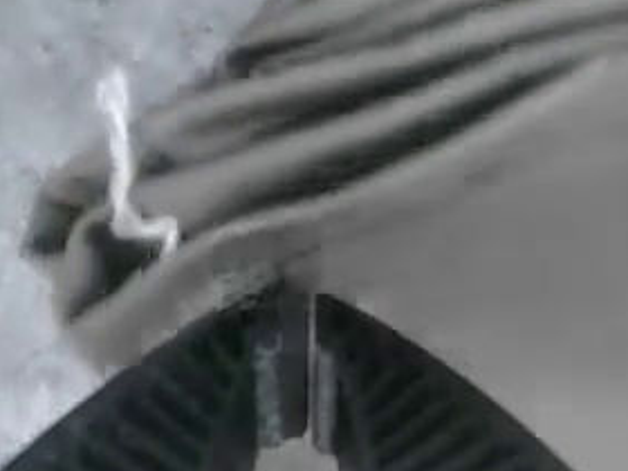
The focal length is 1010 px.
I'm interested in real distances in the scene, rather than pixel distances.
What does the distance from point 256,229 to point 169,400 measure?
4.3 centimetres

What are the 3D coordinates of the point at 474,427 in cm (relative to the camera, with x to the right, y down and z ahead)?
(1.7, 2.0, 10.7)

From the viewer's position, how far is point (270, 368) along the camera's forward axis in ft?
0.408

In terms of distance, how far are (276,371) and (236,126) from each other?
0.124 ft

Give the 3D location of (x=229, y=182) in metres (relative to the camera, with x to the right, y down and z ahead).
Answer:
(-0.012, -0.008, 0.146)

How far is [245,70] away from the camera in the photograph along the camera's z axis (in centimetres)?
14.2

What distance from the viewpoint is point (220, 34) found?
14.5cm

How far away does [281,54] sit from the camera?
0.458 feet

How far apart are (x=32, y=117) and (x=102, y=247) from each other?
2.4cm

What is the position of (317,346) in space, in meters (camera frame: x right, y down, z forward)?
(0.000, 0.014, 0.128)

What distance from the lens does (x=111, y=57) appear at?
150mm

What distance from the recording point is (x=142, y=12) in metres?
0.145

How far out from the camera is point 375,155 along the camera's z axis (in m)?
0.142

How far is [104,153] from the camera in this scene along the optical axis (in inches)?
6.06

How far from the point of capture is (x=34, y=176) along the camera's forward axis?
16.2 centimetres
